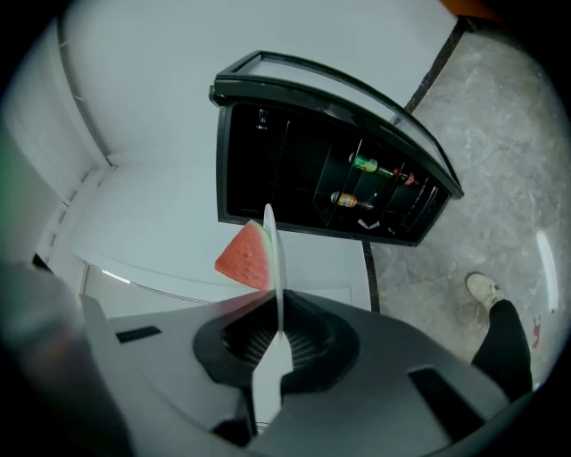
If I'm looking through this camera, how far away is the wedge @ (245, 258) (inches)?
about 5.2 in
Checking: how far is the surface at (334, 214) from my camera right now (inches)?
about 22.1 in
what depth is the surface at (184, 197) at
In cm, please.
about 82.4 cm
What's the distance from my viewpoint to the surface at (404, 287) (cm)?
about 64.9 cm
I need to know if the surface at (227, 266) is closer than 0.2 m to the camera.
yes
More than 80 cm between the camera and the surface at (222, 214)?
no
